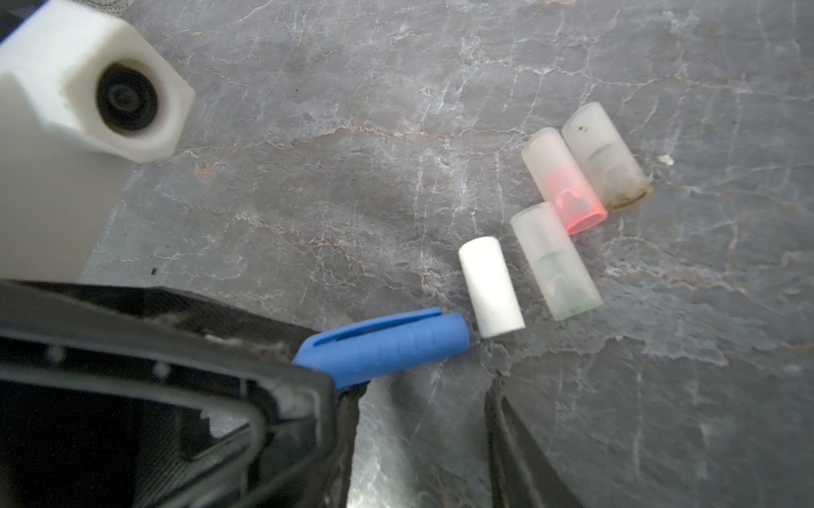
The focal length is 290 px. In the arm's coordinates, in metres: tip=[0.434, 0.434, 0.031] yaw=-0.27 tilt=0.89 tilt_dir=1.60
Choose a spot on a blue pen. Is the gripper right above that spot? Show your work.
Blue pen: at (380, 346)
Going straight down, the gripper lands at: (427, 405)
Gap right in the picture ≈ -0.003 m
Gap up in the picture ≈ 0.018 m
Picture right, in the arm's axes = (cos(yaw), sin(yaw)) = (cos(-0.27), sin(-0.27)) = (0.964, -0.267)
Picture up, in the arm's axes = (-sin(yaw), cos(yaw)) = (0.267, 0.964)
Move = gap right * picture right + gap up * picture up = -0.003 * (0.964, -0.267) + 0.018 * (0.267, 0.964) = (0.002, 0.018) m
New position = tip + move = (0.434, 0.434) + (0.002, 0.018) = (0.436, 0.452) m
Length of the move = sqrt(0.002^2 + 0.018^2) = 0.018 m
Lined up (within 0.02 m)? 0.018 < 0.02, so yes
